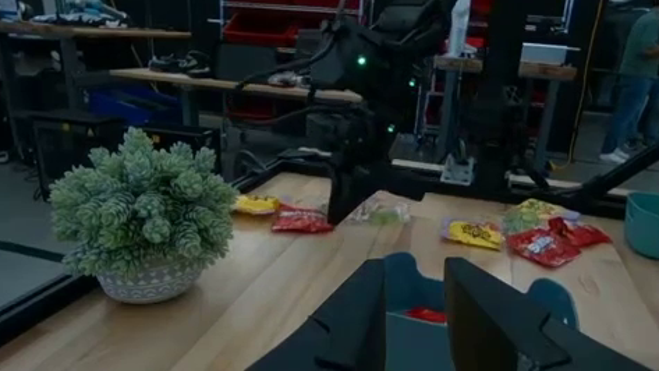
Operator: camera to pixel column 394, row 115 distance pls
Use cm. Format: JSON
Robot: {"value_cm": 50.9}
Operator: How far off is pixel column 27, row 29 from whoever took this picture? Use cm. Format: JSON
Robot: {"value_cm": 318.8}
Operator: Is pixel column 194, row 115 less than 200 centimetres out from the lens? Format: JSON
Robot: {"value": false}
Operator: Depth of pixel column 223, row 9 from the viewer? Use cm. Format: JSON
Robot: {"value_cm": 376.4}
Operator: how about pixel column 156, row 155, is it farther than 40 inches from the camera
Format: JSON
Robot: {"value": false}
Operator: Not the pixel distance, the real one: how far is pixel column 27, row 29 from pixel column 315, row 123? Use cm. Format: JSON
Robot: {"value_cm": 347.5}
